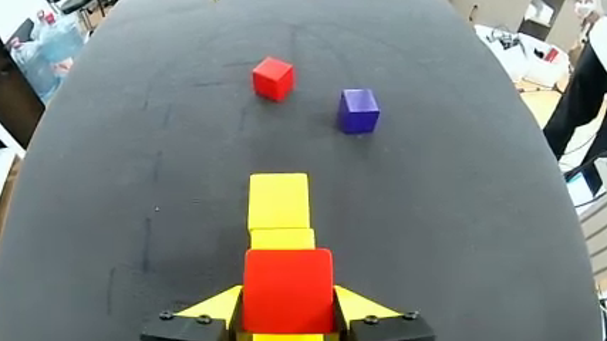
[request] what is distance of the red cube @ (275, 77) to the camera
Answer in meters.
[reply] 0.286 m.
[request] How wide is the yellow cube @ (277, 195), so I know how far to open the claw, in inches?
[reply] 1.2 in.
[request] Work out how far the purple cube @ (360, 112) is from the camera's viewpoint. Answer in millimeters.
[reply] 262 mm.
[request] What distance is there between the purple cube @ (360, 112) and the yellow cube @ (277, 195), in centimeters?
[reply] 14.8 cm.
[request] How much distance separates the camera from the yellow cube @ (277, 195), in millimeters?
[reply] 152 mm.
